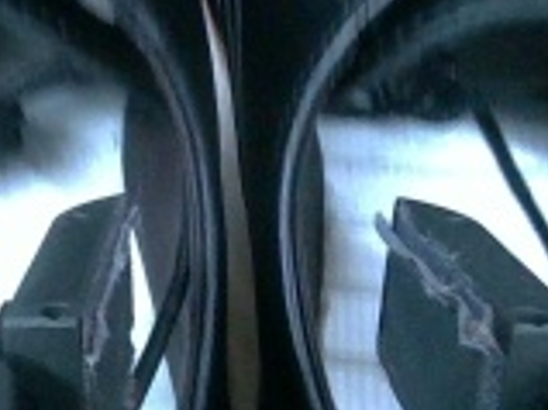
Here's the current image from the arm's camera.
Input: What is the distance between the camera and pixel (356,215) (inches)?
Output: 7.6 in.
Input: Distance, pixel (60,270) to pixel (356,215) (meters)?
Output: 0.119 m.
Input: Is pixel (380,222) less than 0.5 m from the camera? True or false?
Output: True.
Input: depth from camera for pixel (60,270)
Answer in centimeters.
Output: 8.4 cm.
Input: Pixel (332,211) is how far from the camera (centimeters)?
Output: 19.4 cm.
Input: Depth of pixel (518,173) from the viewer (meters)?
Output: 0.200 m.
